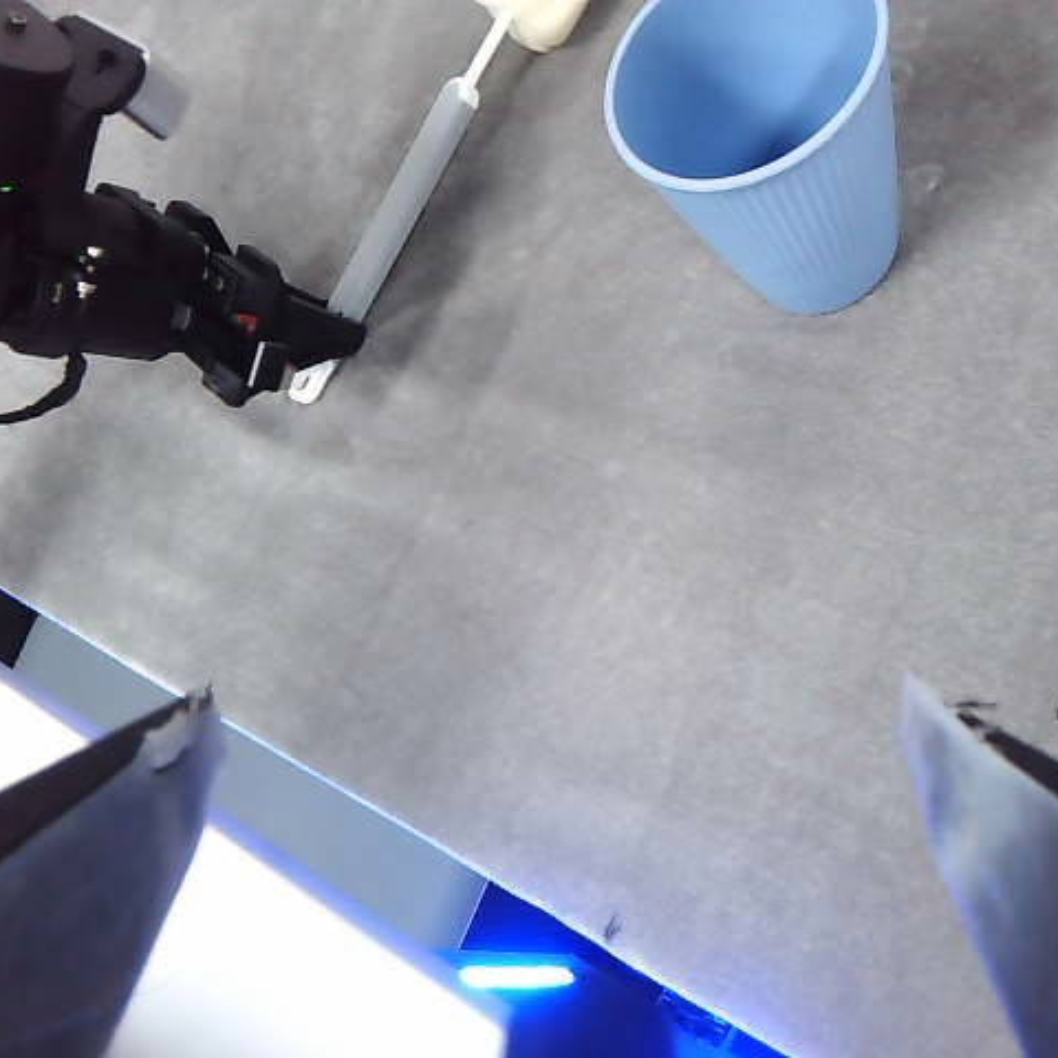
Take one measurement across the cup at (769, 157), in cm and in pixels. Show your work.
True size ≈ 8.6 cm
Edges: (620, 157), (898, 157)
Size in the image = 898 - 620 = 278 px
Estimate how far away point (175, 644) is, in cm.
47.1
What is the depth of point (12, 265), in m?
0.342
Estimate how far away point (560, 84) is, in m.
0.457
